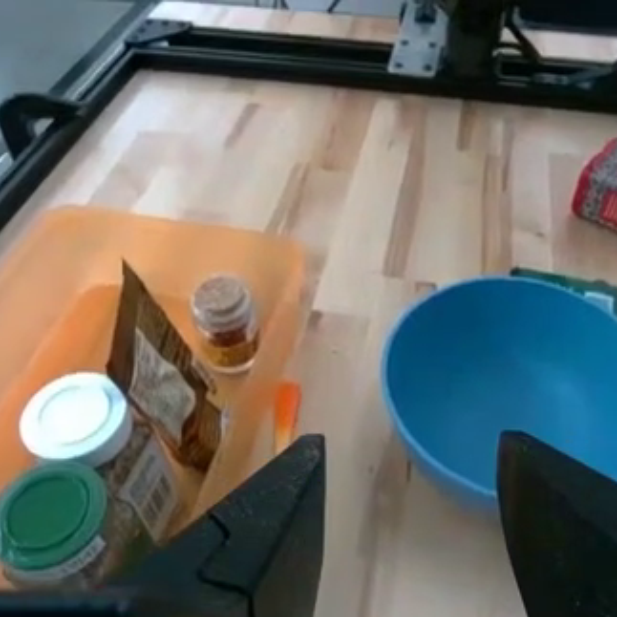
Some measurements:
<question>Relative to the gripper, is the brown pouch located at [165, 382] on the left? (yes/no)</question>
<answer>yes</answer>
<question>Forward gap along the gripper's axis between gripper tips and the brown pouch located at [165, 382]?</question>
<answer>The brown pouch located at [165, 382] is 8in ahead.</answer>
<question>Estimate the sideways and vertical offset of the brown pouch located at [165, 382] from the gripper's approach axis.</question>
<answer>Shift 4in left and 3in down.</answer>
